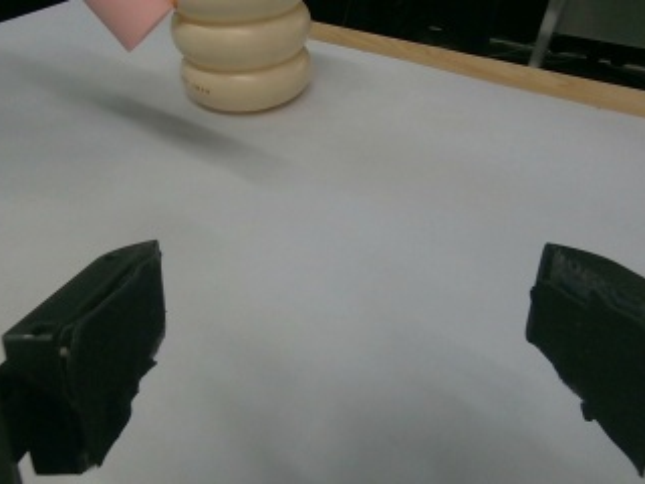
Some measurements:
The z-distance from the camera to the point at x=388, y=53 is 45.7 cm.
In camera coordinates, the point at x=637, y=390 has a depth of 6.8 cm.
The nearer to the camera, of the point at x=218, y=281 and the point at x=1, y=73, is the point at x=218, y=281.
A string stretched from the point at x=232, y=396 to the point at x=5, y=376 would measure 11.9 cm.
